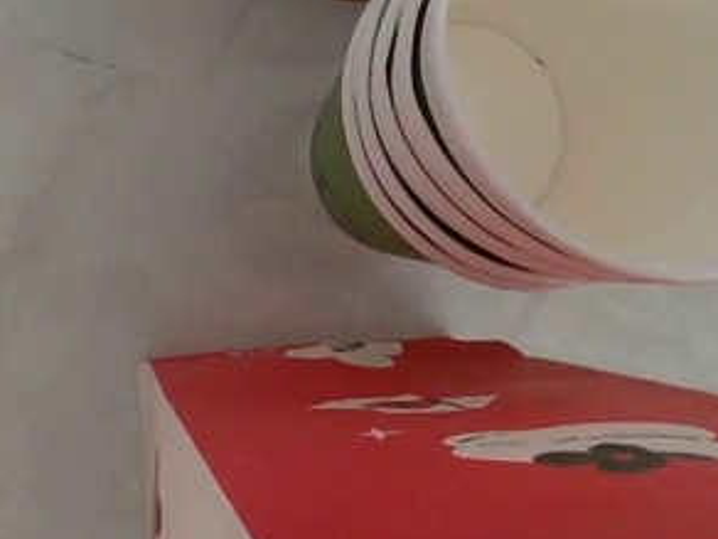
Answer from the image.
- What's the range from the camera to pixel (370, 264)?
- 34.5 centimetres
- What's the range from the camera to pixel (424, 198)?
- 21.3 centimetres
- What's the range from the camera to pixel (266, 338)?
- 33.5 centimetres
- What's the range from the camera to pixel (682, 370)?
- 37.5 centimetres
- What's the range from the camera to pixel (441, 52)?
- 16.9 centimetres
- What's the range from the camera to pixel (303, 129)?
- 34.0 centimetres
